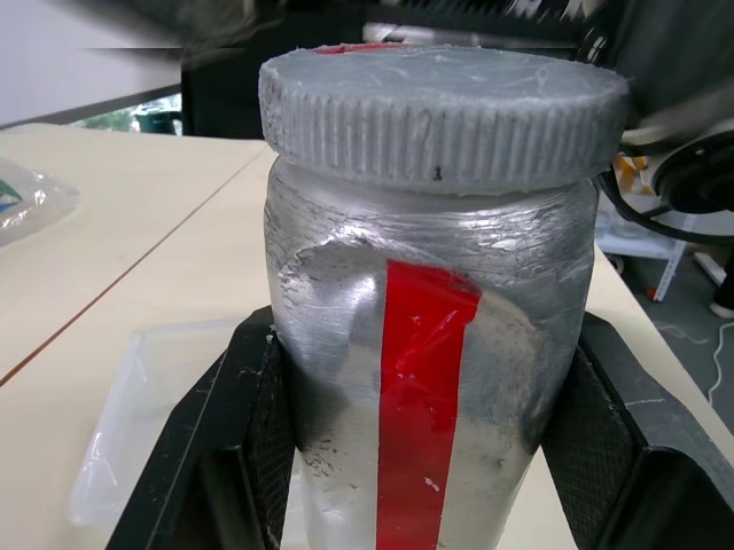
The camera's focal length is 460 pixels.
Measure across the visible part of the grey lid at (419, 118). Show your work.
True span ≈ 4.7 cm
Opposite edges: (262, 116), (622, 121)
Apparent span = √((622 - 262)² + (121 - 116)²) = 360 px
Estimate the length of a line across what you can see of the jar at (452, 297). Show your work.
True span ≈ 4.6 cm
Opposite edges: (271, 297), (585, 297)
Apparent span = 585 - 271 = 314 px
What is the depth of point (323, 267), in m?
0.06
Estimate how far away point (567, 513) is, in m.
0.07
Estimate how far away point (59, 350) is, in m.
0.25
